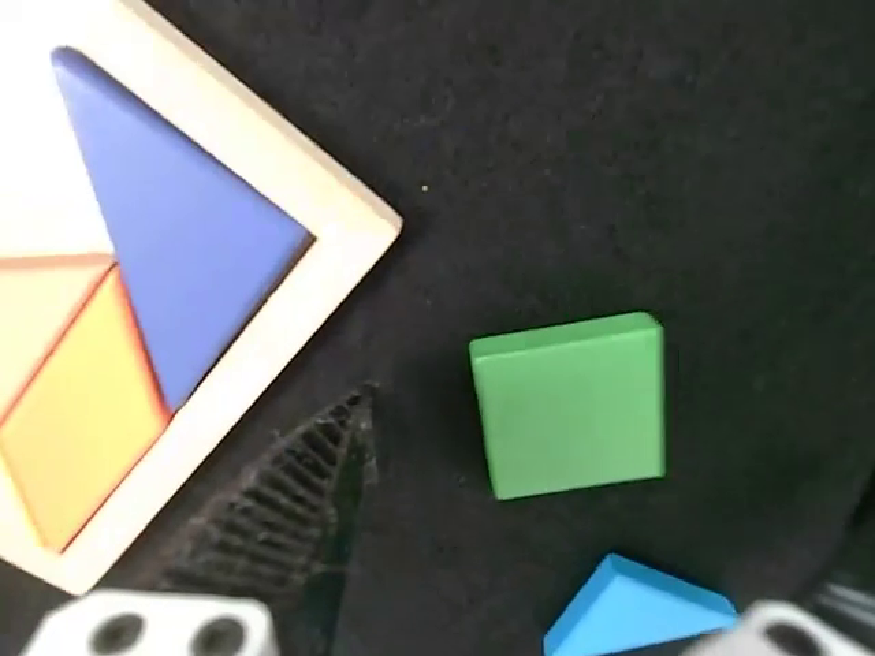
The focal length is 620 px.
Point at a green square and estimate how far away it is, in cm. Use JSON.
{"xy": [569, 395], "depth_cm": 12.1}
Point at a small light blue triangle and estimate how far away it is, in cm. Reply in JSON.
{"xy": [630, 607], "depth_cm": 14.7}
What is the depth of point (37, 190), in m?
0.108
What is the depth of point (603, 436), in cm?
12.5
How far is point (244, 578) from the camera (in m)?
0.081
